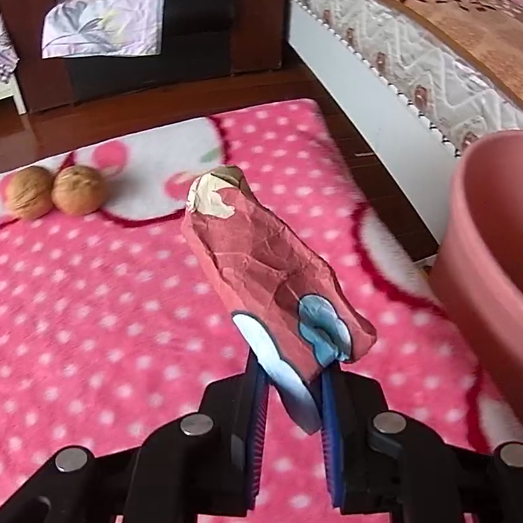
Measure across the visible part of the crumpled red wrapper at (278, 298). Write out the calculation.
Physical span ≈ 3.3 cm
Endpoints: (234, 325), (331, 267)
Apparent span = √((331 - 234)² + (325 - 267)²) = 113 px
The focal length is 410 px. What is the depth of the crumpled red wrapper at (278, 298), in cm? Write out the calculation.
Distance from the camera = focal length × physical span / apparent span = 410 × 3.3 / 113 = 12.0 cm
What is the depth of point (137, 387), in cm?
18.9
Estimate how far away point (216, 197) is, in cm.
12.7
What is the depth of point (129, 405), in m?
0.182
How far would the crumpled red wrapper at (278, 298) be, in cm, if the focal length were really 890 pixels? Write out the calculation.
Distance from the camera = focal length × physical span / apparent span = 890 × 3.3 / 113 = 26.0 cm
